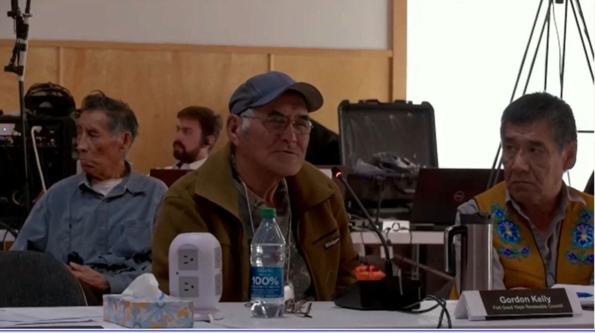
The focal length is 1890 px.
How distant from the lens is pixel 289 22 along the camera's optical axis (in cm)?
1351

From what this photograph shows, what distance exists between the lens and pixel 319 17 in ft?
44.6

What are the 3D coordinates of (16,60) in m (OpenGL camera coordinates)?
(-1.22, 0.46, -8.18)

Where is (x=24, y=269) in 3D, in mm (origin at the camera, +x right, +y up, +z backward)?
(-573, -216, -3962)

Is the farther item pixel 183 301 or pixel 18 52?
pixel 18 52

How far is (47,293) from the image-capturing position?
13.0 feet

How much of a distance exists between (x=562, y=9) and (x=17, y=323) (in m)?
9.81

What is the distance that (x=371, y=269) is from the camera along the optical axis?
6797mm

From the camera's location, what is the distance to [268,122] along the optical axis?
15.7 ft

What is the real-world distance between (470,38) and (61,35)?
3.06 meters

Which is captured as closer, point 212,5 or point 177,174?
point 177,174

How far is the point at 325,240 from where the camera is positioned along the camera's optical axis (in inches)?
193

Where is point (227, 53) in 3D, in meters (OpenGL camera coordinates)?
(-0.50, 0.79, -13.29)

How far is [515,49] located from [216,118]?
12.1 ft

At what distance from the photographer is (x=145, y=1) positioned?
1308 cm

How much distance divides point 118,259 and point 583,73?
762 centimetres

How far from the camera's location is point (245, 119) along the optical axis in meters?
4.84

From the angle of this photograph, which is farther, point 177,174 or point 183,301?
point 177,174

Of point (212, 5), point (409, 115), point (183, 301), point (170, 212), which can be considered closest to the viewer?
point (183, 301)

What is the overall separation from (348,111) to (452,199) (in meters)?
3.22

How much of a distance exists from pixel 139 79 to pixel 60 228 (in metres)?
6.90

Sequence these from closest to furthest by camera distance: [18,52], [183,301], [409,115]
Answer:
[183,301], [18,52], [409,115]

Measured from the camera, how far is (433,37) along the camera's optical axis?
14.0m
